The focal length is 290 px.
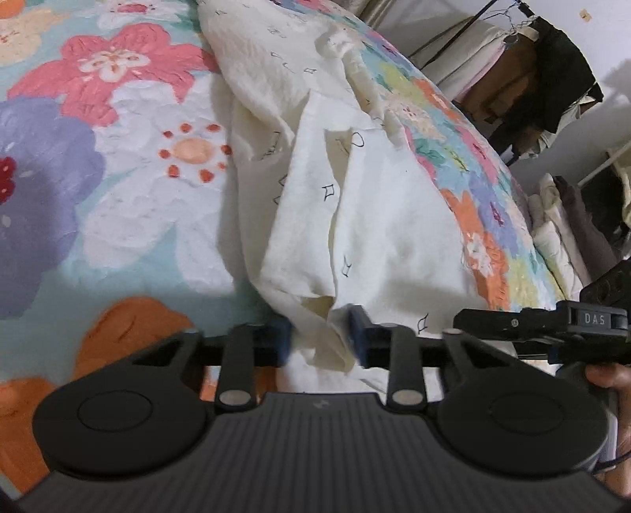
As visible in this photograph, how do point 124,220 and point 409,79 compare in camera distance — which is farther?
point 409,79

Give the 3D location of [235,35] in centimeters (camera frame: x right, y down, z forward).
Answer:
(-7.5, -18.8, 20.7)

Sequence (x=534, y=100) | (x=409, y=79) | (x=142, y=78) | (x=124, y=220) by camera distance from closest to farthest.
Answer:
1. (x=124, y=220)
2. (x=142, y=78)
3. (x=409, y=79)
4. (x=534, y=100)

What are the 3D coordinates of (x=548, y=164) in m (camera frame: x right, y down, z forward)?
(1.055, -0.368, 1.012)

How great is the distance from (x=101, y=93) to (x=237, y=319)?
184mm

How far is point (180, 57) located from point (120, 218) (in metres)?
0.168

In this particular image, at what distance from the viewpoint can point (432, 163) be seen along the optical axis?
35.6 cm

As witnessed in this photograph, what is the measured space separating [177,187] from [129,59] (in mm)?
144

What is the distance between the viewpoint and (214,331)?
12.8 cm

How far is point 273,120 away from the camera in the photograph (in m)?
0.165

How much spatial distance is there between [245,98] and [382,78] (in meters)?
0.394

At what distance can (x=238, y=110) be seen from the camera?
0.620ft

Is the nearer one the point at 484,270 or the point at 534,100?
the point at 484,270

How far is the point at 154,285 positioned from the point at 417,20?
63.41 inches

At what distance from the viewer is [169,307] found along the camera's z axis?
12.2 cm

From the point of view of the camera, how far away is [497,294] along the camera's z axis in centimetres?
30.0

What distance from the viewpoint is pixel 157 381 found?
0.060 meters

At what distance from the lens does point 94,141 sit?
0.431 feet

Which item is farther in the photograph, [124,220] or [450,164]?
[450,164]

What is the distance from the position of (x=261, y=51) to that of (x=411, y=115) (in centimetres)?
30.5

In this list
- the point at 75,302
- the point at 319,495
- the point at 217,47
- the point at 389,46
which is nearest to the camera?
the point at 319,495

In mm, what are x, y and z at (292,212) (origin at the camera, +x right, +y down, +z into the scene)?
(-13, -15, 136)

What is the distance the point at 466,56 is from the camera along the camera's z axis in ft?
2.641
